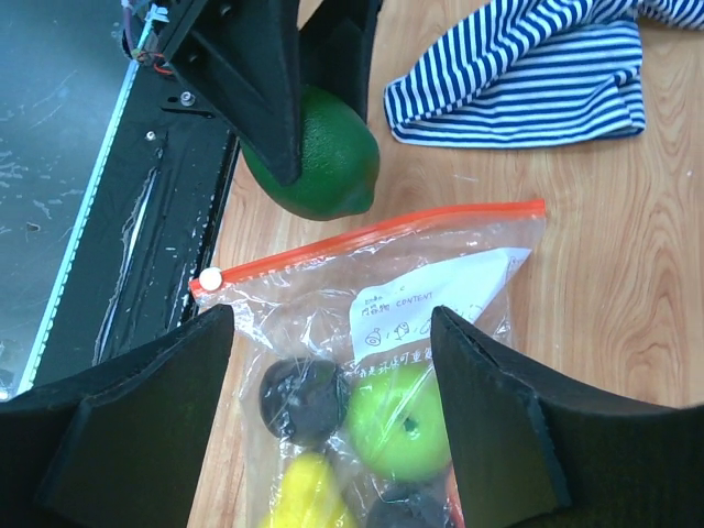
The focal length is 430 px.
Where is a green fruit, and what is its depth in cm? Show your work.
Pixel: (333, 187)
Edge pixels: (277, 203), (363, 123)
Span in pixels = sqrt((363 - 277)^2 + (203 - 123)^2) = 117 px
Real span: about 6.2 cm
Distance from the camera = focal length * real span / span in pixels = 430 * 6.2 / 117 = 22.8 cm
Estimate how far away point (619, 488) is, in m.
0.053
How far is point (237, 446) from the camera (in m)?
0.335
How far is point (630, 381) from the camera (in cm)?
32.0
